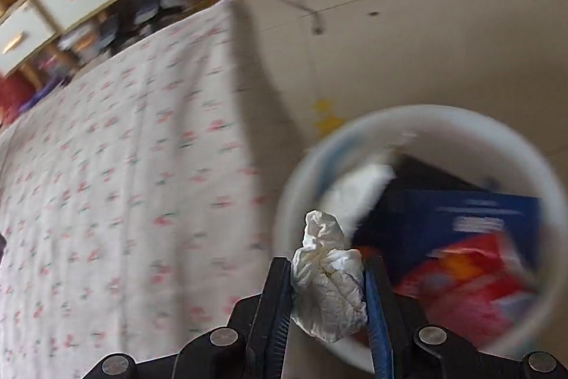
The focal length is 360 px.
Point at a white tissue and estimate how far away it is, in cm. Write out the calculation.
Location: (327, 273)
Edge pixels: (292, 276), (363, 276)
Apparent size = 363 − 292 = 71 px
Real size ≈ 2.3 cm
Distance = focal length × real size ÷ apparent size = 360 × 2.3 ÷ 71 = 11.7 cm
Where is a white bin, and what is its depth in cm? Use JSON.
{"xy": [474, 147], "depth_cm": 26.4}
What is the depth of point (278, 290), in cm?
9.9
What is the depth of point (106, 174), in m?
0.295
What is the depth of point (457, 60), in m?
0.689
